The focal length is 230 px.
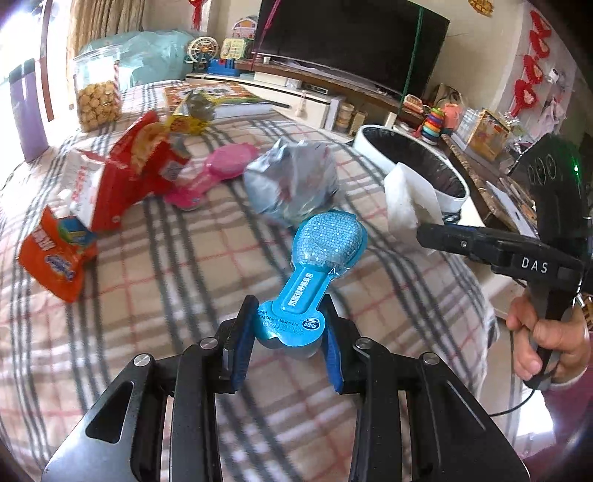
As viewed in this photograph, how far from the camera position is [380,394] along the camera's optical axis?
0.052m

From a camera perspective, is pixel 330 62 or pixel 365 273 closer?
pixel 365 273

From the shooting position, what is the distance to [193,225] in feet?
0.539

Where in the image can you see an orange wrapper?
[56, 256]

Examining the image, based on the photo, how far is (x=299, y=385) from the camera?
4.31 inches

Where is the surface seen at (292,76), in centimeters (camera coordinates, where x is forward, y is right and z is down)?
(114.2, 4.5, -104.0)

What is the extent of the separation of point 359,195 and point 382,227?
0.042 metres

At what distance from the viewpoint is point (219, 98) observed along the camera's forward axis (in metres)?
0.303

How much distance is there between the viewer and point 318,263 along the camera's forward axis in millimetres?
121

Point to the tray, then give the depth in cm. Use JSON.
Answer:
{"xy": [408, 200], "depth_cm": 15.5}

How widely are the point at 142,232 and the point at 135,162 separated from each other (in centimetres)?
6.0

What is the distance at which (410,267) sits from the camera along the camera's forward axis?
0.559ft

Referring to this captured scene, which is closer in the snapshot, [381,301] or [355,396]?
[355,396]

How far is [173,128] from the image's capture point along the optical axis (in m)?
0.222

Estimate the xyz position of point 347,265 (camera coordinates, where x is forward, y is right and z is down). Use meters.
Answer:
(0.123, 0.034, 0.012)

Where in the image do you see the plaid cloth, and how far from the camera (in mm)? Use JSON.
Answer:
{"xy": [185, 267], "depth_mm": 142}

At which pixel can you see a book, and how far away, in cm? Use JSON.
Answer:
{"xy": [219, 95], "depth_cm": 32.0}

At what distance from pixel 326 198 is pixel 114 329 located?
0.534 feet

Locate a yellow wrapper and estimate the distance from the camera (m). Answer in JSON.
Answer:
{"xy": [193, 115], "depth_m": 0.222}

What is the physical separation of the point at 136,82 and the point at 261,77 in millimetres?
877

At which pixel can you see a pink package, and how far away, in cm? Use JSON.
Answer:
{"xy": [219, 171], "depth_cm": 19.0}

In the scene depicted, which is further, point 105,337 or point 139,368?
point 105,337

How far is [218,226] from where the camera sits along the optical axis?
0.552 feet
